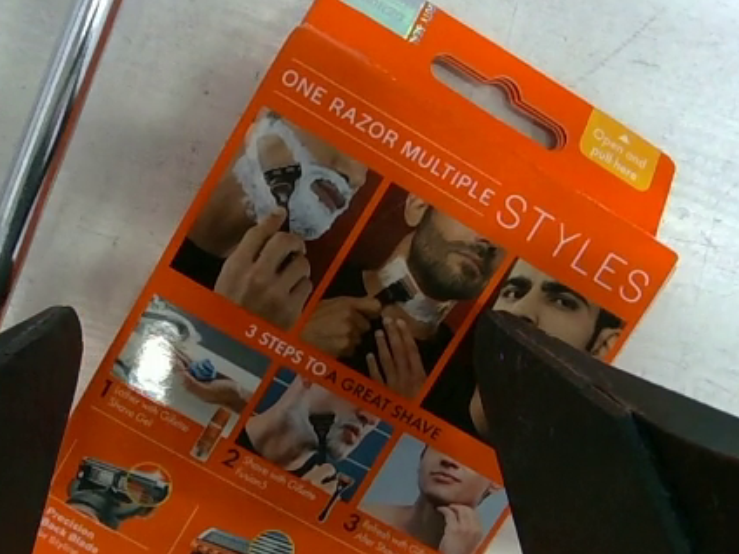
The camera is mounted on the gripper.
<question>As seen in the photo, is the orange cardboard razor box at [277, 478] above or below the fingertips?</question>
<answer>Below</answer>
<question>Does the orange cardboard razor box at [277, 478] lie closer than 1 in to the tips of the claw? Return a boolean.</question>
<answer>False</answer>
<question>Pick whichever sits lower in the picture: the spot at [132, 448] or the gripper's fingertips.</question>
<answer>The spot at [132, 448]</answer>
